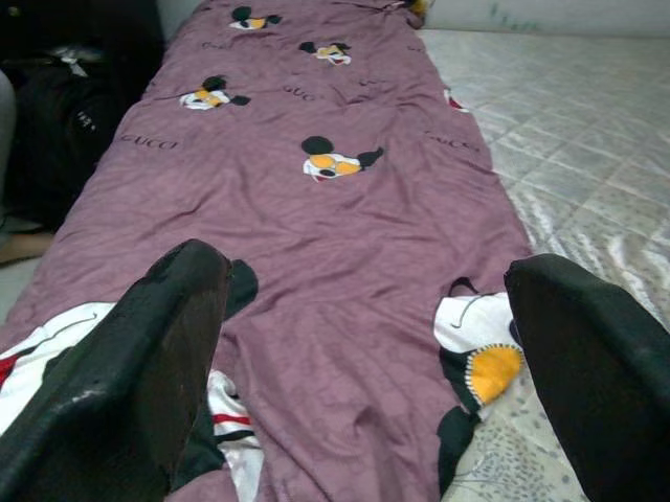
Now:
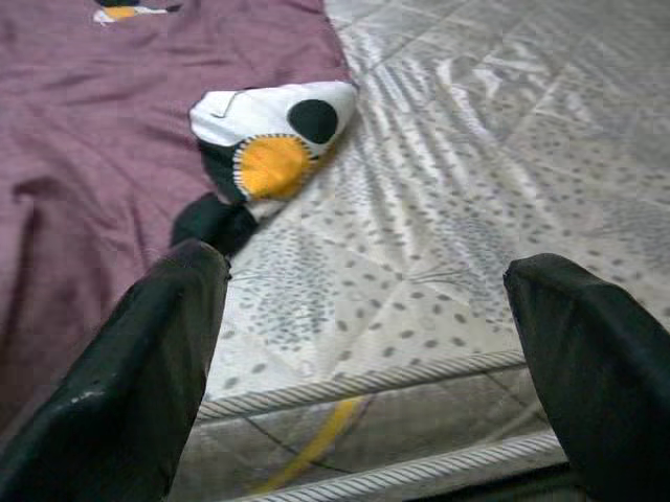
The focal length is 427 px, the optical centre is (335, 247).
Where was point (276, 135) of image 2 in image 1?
[501, 345]
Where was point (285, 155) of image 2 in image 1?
[506, 363]
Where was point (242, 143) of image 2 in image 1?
[473, 352]
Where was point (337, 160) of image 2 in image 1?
hidden
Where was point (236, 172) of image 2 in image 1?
[466, 376]
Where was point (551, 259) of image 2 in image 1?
on the gripper
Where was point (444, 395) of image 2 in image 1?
out of view
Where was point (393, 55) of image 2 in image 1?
[563, 226]
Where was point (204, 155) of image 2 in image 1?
[442, 358]
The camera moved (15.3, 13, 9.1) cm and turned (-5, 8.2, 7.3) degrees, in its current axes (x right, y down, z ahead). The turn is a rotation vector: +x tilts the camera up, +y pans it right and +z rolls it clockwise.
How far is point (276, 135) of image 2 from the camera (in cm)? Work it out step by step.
In image 1: (501, 345)
Lens distortion: small
Without the rotation = (501, 345) rotated by (5, -8.2, -7.3) degrees = (440, 286)
Shift in x = 440 - 276 = 164 px
Pixels from centre = 440 - 335 = 105 px
Depth = (focal length * move right - pixels from centre * move ahead) / shift = (427 * 15.3 - 105 * 9.1) / 164 = (6533.1 - 955.5) / 164 = 5577.6 / 164 = 34.0 cm
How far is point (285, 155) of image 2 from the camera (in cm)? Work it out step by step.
In image 1: (506, 363)
Lens distortion: small
Without the rotation = (506, 363) rotated by (5, -8.2, -7.3) degrees = (446, 302)
Shift in x = 446 - 285 = 161 px
Pixels from centre = 446 - 335 = 111 px
Depth = (focal length * move right - pixels from centre * move ahead) / shift = (427 * 15.3 - 111 * 9.1) / 161 = (6533.1 - 1010.1) / 161 = 5523 / 161 = 34.3 cm
